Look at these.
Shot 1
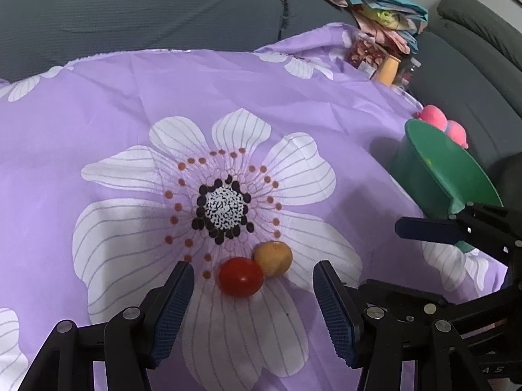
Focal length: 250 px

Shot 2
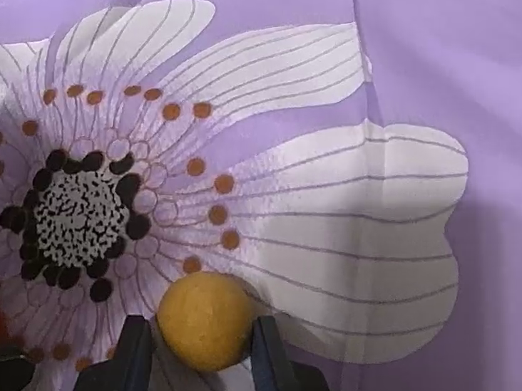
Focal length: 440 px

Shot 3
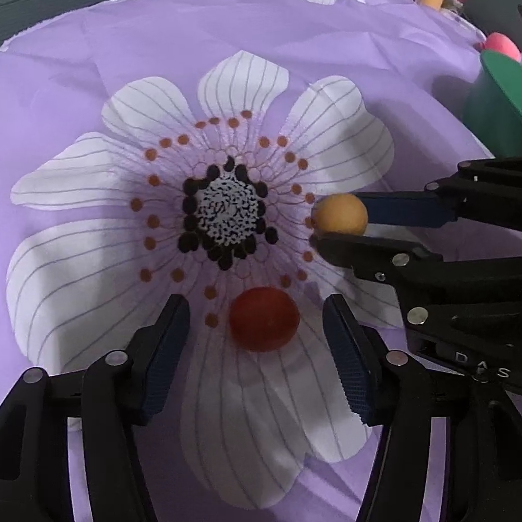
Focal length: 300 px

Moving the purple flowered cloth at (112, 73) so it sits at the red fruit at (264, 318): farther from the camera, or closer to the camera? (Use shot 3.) closer
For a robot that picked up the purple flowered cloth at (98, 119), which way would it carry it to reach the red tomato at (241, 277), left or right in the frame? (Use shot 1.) right
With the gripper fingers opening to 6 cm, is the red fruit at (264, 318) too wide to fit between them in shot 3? no
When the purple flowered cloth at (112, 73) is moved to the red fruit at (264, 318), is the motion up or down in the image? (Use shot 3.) down
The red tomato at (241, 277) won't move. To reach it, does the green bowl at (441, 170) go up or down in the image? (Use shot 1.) down
